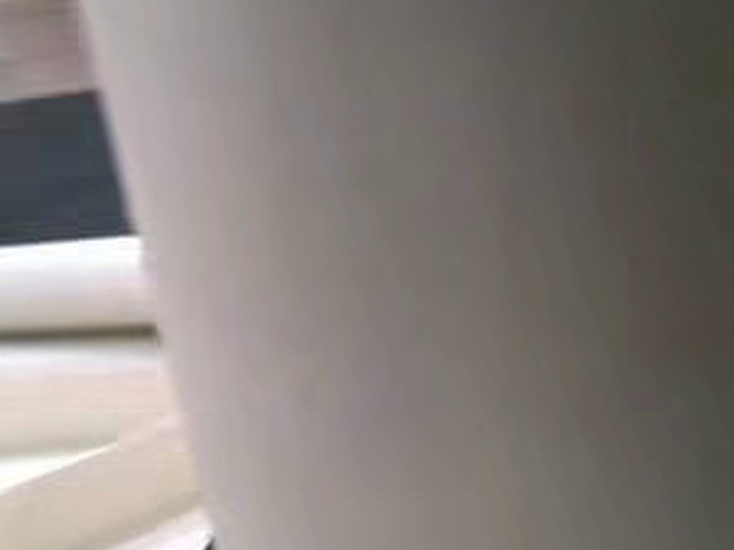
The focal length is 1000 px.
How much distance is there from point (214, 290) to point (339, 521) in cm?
1.5

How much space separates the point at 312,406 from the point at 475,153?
0.02 metres

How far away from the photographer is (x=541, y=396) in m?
0.05

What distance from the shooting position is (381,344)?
5.0 cm

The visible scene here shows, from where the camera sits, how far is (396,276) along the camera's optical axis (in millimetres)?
49

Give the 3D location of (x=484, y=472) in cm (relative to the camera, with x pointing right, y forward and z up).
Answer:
(0.6, 5.1, -1.0)

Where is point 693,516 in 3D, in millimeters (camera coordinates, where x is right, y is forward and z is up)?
(17, 49, -12)

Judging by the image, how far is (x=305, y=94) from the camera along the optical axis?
0.05 metres

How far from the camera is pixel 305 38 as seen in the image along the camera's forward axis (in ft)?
0.16

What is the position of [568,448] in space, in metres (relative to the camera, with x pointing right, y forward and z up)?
(0.010, 0.049, -0.009)

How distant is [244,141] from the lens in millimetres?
51

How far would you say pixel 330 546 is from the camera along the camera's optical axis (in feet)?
0.19

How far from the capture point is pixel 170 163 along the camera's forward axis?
0.06 m

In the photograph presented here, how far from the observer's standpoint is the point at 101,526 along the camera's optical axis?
0.29m
